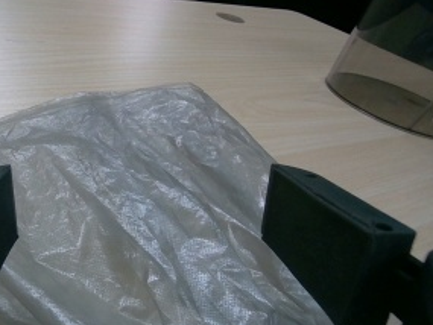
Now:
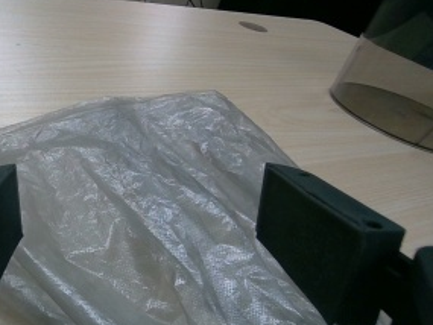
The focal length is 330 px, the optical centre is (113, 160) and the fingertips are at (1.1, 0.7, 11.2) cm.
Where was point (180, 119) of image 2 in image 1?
[155, 113]
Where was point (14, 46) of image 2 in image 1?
out of view
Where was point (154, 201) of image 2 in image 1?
[127, 197]
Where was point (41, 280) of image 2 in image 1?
[10, 284]
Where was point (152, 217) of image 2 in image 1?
[126, 214]
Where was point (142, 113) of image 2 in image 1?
[117, 108]
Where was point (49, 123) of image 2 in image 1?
[21, 121]
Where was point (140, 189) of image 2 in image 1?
[113, 185]
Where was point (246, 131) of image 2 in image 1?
[222, 123]
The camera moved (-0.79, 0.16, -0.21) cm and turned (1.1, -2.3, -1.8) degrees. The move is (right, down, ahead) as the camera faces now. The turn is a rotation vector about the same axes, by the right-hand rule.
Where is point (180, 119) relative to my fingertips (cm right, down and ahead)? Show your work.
In image 1: (155, 113)
Lens distortion: small
With the camera's turn undone = (155, 113) rotated by (-1.1, 2.3, 1.8) degrees = (170, 121)
Disparity in x = 170 - 180 = -10 px
Pixels from centre = 170 - 113 = 57 px
Depth = (focal length * move right - pixels from centre * move ahead) / disparity = (330 * (-0.79) - 57 * (-0.21)) / (-10) = (-260.7 - (-11.97)) / (-10) = -248.73 / (-10) = 24.9 cm
Right of the camera = (x - centre x) * depth / focal length = (180 - 113) * 24.9 / 330 = 5.1 cm
Down from the camera = (y - centre y) * depth / focal length = (119 - 160) * 24.9 / 330 = -3.1 cm
From the fingertips = (right, down, depth) - fingertips = (5.1, -3.1, 24.9) - (1.1, 0.7, 11.2) = (4.0, -3.8, 13.7) cm
Between the fingers? no
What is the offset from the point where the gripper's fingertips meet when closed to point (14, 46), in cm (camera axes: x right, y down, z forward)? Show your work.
In image 1: out of view, so can't triangulate
Depth by eye: about 31.2 cm
Right of the camera: about -9.5 cm
Down from the camera: about -10.9 cm
From the fingertips = (right, down, depth) - fingertips = (-9.5, -10.9, 31.2) - (1.1, 0.7, 11.2) = (-10.6, -11.6, 20.0) cm
Between the fingers? no
